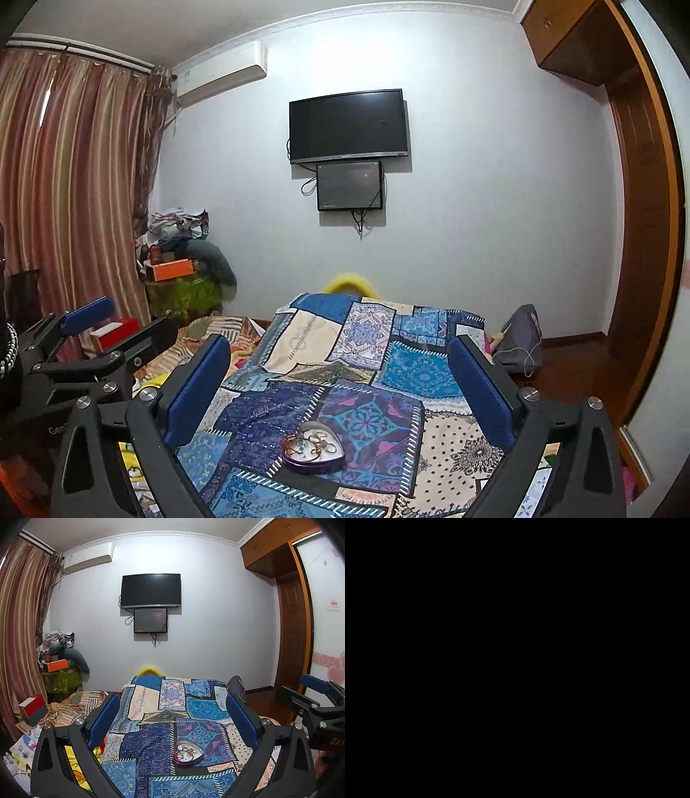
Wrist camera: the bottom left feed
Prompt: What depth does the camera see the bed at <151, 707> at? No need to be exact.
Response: 74 centimeters

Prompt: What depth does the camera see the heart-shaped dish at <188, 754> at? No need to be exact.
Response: 33 centimeters

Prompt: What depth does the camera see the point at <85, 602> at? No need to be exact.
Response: 143 centimeters

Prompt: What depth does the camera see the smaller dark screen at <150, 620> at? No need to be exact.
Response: 150 centimeters

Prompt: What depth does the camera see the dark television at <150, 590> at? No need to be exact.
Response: 143 centimeters

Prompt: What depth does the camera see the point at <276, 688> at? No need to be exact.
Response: 179 centimeters

